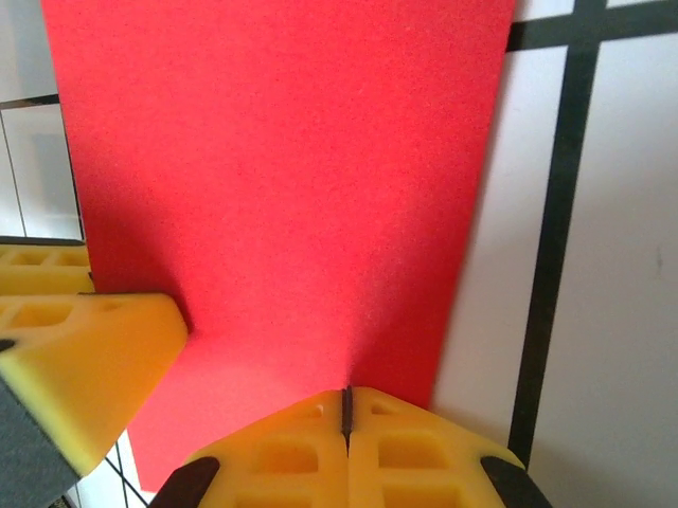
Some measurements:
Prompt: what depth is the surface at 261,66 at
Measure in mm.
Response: 82 mm

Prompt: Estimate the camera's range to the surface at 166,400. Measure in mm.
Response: 119 mm

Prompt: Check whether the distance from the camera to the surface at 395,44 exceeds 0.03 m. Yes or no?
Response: yes

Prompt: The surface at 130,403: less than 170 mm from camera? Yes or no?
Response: yes

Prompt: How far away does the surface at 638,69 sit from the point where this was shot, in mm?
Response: 53 mm

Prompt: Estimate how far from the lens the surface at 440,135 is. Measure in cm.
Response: 6.9 cm

